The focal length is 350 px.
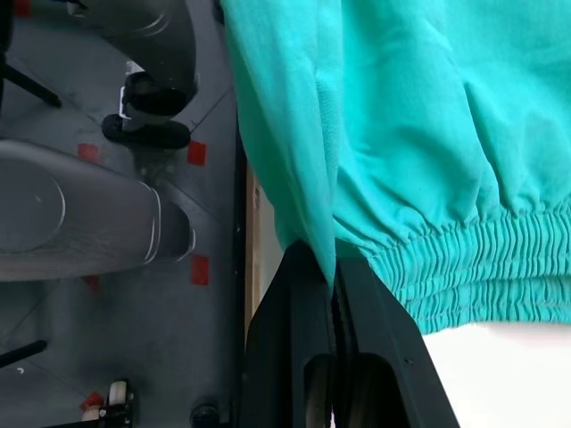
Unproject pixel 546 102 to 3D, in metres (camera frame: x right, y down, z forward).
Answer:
(0.094, -0.040, 0.123)

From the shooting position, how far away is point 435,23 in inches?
4.44

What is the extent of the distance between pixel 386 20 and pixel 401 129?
0.04 metres

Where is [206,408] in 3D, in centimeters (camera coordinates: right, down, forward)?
(-16.1, 42.4, 75.7)

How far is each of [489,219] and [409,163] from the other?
0.117 feet

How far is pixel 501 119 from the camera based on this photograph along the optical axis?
0.12 metres

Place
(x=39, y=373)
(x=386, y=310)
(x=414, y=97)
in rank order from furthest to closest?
(x=39, y=373), (x=414, y=97), (x=386, y=310)

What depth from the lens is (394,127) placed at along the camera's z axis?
0.11 metres

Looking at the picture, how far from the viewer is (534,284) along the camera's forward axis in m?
0.12

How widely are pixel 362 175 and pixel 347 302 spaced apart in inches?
2.09

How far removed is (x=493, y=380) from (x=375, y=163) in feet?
0.35

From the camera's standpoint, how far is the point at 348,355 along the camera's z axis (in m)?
0.06

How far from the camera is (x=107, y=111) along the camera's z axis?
75.0cm

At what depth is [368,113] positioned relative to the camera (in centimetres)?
11.5

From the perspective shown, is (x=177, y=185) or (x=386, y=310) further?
(x=177, y=185)

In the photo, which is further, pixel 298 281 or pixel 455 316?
pixel 455 316

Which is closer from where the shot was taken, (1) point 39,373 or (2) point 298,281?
(2) point 298,281

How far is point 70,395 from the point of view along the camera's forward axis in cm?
71.0

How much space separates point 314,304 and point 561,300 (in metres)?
0.11

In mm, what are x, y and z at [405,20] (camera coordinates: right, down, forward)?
(39, -61, 110)

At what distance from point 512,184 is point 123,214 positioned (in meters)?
0.27

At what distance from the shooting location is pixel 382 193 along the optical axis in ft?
0.36

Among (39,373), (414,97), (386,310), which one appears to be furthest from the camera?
(39,373)
